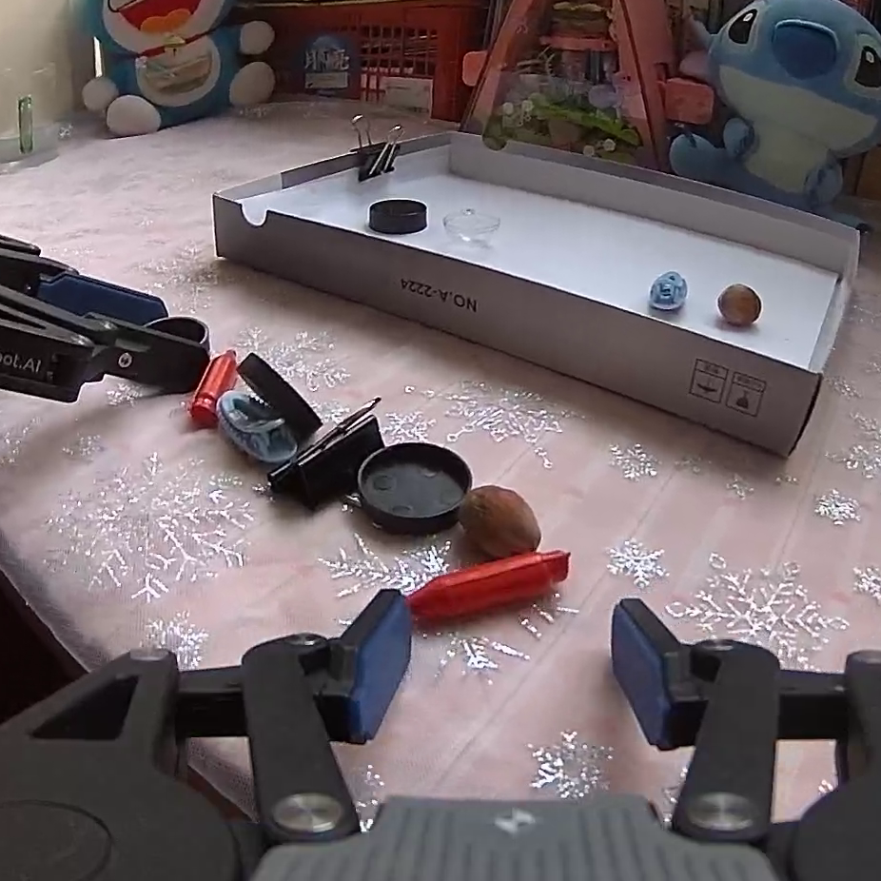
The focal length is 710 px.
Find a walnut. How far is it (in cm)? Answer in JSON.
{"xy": [499, 519], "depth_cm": 18.7}
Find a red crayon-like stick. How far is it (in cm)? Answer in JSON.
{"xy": [494, 585], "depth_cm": 17.3}
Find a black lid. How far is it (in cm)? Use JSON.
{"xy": [414, 488], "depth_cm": 20.5}
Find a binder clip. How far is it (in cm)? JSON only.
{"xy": [325, 460], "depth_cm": 19.9}
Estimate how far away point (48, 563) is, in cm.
16.7
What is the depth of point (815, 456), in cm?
24.6
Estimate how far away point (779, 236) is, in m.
0.41
